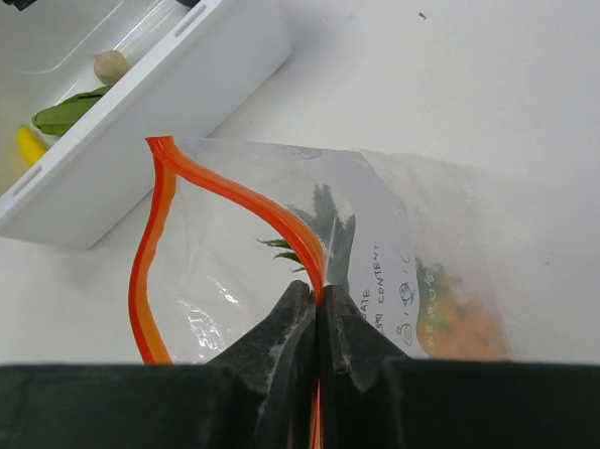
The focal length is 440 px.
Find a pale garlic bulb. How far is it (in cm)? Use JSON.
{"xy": [112, 65], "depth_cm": 56.9}
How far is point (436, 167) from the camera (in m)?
0.422
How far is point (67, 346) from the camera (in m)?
0.510
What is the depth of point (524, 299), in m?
0.365
